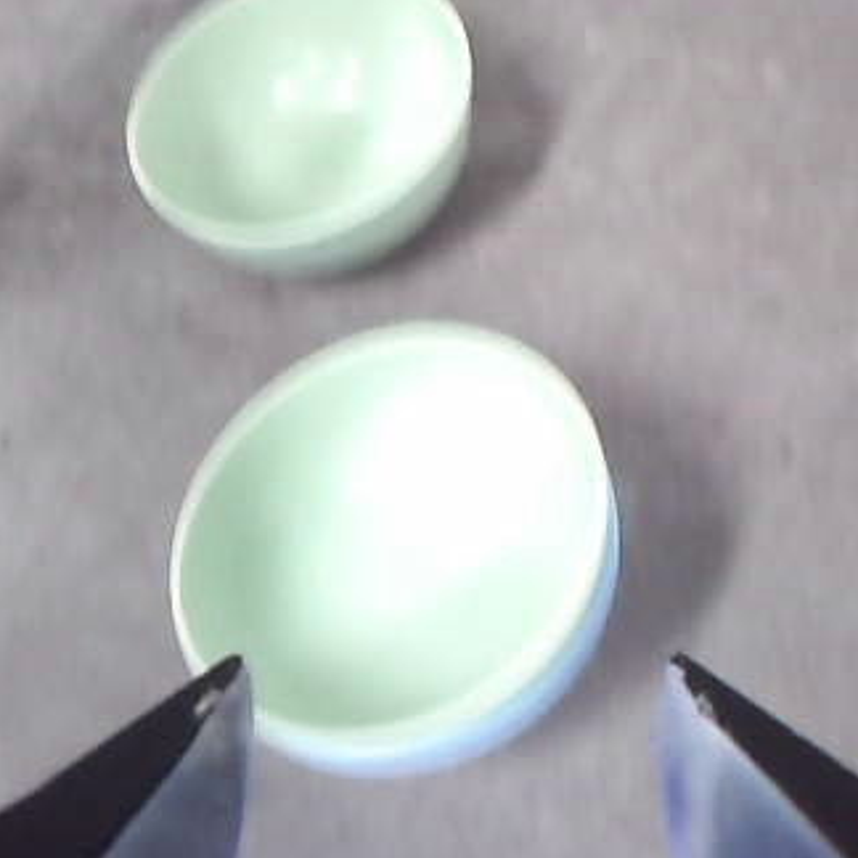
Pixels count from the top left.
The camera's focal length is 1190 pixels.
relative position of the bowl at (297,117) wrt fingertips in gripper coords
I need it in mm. 66 mm to the left, 24 mm up and 403 mm forward, gripper frame.
